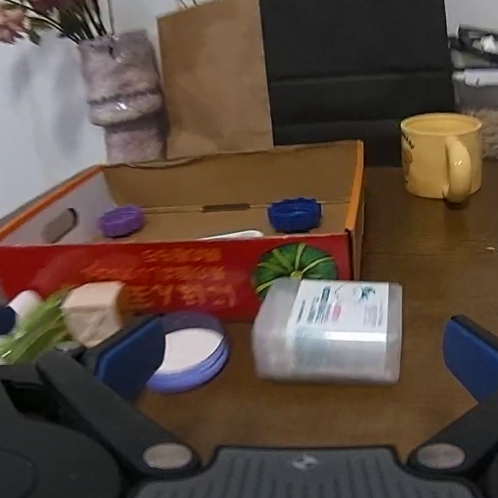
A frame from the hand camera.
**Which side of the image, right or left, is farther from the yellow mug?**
left

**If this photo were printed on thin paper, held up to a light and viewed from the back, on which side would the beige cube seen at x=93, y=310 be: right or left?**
right

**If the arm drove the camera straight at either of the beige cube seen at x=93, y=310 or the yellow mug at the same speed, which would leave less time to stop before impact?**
the beige cube

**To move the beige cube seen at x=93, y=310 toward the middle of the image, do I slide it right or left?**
right

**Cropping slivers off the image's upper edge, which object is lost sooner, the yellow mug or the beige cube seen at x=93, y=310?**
the yellow mug

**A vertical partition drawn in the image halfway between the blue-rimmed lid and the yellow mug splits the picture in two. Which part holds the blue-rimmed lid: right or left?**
left

